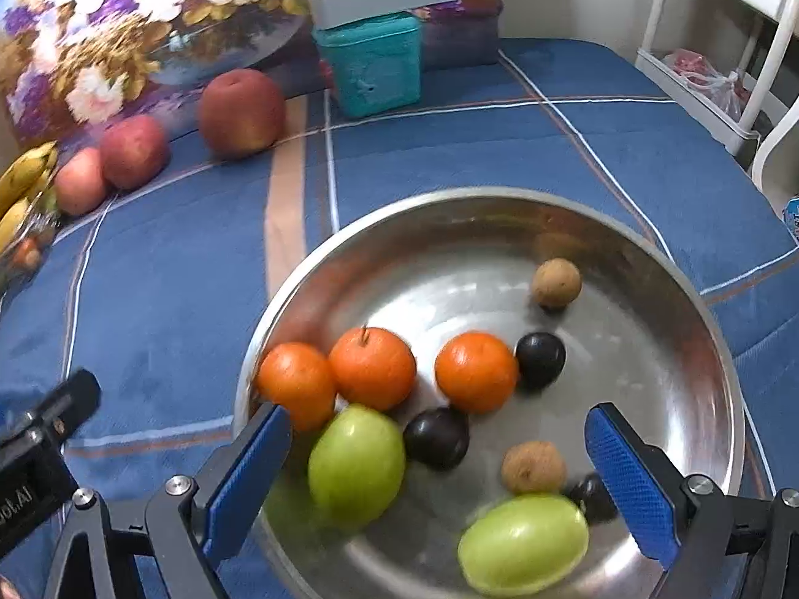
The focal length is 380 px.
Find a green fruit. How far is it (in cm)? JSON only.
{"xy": [357, 463], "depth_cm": 13.1}
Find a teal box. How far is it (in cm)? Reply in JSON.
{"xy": [374, 56], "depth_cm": 24.8}
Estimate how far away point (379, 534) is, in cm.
14.4
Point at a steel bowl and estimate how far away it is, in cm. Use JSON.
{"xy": [435, 266], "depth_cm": 20.7}
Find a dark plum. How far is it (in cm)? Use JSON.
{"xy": [435, 438], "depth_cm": 14.8}
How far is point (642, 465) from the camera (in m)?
0.074
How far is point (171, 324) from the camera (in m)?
0.195
